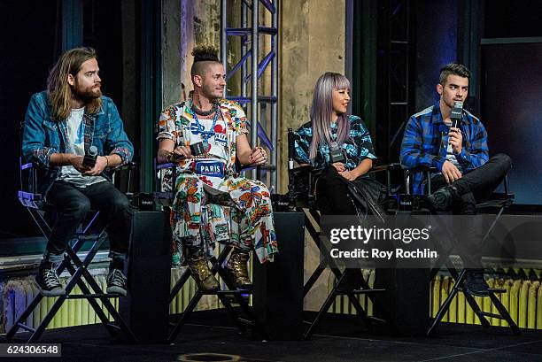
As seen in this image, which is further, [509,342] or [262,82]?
[262,82]

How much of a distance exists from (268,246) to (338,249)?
925 mm

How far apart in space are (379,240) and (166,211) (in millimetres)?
1310

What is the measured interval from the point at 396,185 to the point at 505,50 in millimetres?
1185

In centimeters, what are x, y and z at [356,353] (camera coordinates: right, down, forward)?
(42, 85, 755)

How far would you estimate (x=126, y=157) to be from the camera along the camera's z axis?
787cm

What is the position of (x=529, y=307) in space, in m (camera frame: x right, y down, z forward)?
(1.55, 0.76, 9.20)

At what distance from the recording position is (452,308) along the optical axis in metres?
9.56

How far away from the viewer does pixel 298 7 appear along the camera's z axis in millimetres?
10549

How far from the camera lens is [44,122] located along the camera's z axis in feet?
25.3

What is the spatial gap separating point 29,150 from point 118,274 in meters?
0.77

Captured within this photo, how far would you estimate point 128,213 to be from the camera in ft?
25.1

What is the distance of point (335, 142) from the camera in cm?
871

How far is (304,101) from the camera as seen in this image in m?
10.6

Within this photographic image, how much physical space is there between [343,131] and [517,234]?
1586 millimetres

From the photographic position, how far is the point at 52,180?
763 centimetres

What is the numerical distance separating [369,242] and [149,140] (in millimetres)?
2302

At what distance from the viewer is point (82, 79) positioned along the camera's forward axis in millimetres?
7808

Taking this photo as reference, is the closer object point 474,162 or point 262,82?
point 474,162

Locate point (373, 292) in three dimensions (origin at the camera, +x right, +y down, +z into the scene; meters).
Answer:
(0.56, 0.61, 8.42)

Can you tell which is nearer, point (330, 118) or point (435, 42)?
point (330, 118)
